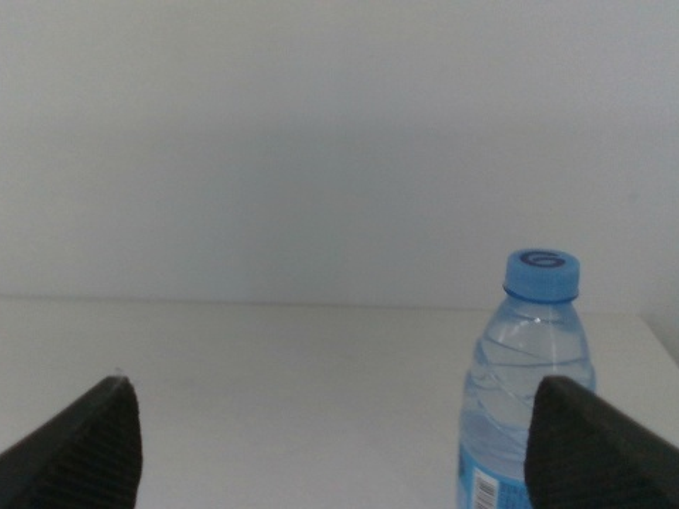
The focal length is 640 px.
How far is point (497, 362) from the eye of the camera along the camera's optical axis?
31.4 cm

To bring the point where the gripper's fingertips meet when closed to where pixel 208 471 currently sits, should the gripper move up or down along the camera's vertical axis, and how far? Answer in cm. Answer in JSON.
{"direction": "down", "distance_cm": 10.9}

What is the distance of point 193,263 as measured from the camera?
2.095 feet

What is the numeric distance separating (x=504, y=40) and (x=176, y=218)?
33.7 cm

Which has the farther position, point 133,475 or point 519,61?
point 519,61

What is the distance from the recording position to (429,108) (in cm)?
56.0

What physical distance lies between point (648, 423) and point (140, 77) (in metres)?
0.494

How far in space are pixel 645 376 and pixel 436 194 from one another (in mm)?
225

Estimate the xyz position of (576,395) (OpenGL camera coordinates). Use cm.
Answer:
(3.9, -2.3, -10.8)

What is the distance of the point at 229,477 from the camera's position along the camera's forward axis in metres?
0.406

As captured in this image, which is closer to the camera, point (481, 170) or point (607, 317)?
point (481, 170)

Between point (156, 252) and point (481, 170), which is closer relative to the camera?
point (481, 170)

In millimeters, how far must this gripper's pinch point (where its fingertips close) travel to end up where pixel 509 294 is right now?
200

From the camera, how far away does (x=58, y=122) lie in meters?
0.591

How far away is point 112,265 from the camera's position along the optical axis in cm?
64.7

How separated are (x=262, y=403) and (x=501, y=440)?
216mm

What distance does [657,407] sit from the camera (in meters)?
0.484

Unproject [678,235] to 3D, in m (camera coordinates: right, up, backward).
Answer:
(0.298, 0.017, -0.586)

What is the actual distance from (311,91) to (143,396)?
11.52 inches

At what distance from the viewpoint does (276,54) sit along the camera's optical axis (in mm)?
551

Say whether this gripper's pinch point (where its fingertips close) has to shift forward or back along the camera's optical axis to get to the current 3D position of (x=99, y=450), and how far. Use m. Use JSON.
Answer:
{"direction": "back", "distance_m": 0.023}

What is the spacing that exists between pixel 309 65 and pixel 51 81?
239 mm

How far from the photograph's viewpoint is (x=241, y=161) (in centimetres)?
59.1

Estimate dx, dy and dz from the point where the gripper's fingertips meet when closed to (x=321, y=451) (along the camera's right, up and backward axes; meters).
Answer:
(-0.012, -0.102, -0.314)

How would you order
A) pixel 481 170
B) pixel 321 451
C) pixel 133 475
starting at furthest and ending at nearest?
pixel 481 170
pixel 321 451
pixel 133 475

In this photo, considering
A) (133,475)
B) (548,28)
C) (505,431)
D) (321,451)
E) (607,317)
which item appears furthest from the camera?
(607,317)

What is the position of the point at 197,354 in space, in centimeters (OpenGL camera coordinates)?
(-12.3, -8.7, -54.9)
